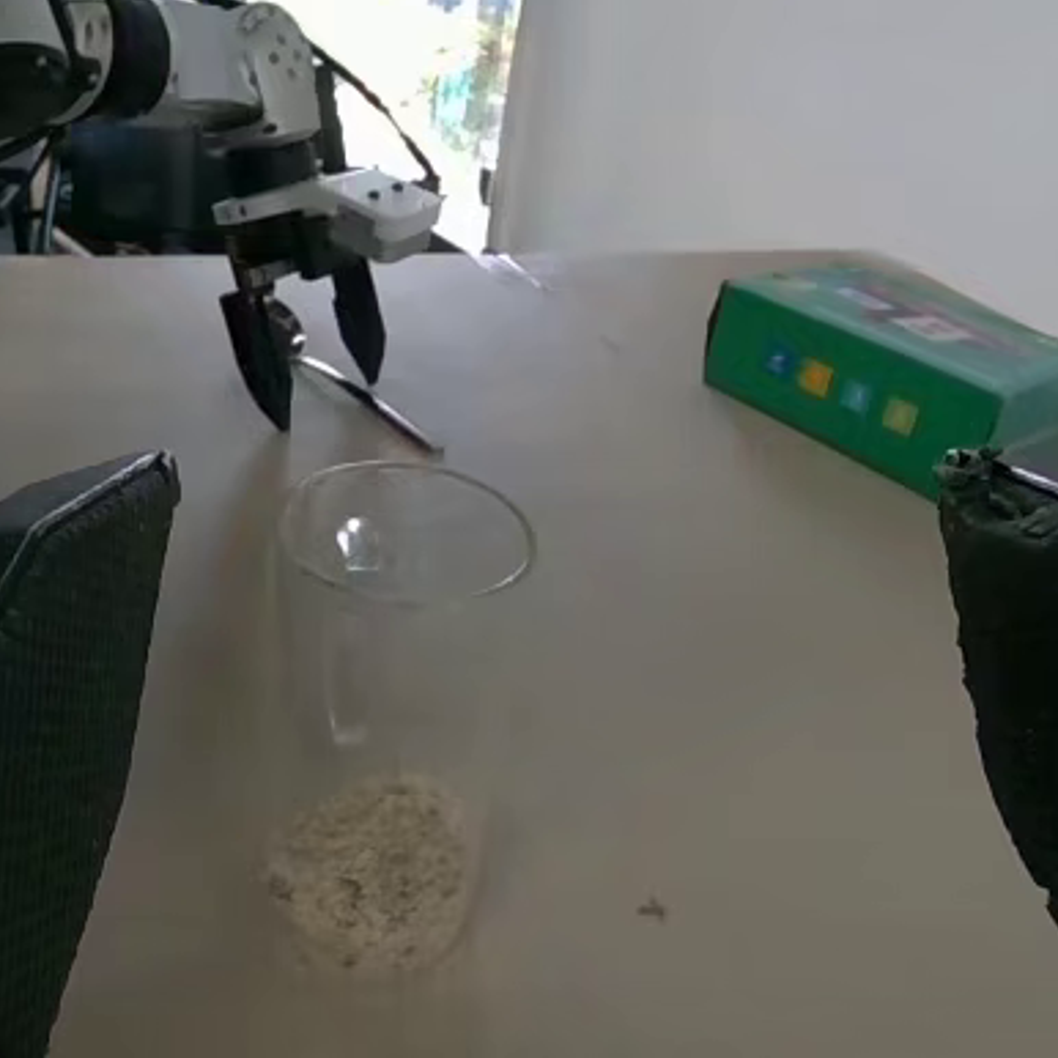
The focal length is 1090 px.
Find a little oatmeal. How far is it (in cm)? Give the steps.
Pixel: (376, 867)
Endpoints: (290, 930), (472, 829)
Span in pixels = √((472 - 290)² + (930 - 829)²) = 208 px
True span ≈ 6.2 cm
Distance = focal length · true span / span in pixels = 1090 · 6.2 / 208 = 32.5 cm
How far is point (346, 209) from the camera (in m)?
0.514
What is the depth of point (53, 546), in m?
0.074
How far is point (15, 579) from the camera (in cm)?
6.9
